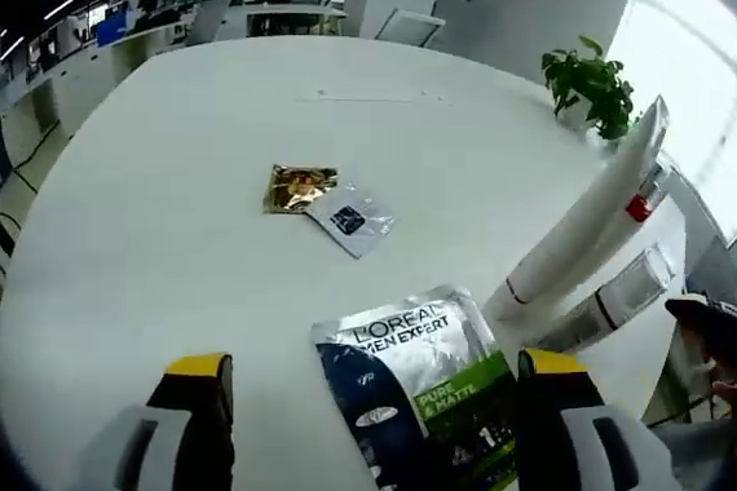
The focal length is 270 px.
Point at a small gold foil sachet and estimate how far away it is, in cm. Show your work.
Position in the image: (298, 188)
Edges: (268, 188), (328, 191)
Size in pixels = √((328 − 268)² + (191 − 188)²) = 60 px
True size ≈ 5.5 cm
Depth = focal length × true size ÷ size in pixels = 270 × 5.5 ÷ 60 = 24.8 cm
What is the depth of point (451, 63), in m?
0.789
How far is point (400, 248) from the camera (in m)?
0.220
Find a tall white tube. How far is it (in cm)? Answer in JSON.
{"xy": [583, 226], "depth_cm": 11.5}
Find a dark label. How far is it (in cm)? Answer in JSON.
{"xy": [352, 221], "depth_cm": 22.7}
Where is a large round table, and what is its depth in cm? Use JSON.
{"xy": [150, 181], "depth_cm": 20.9}
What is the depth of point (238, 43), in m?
0.599
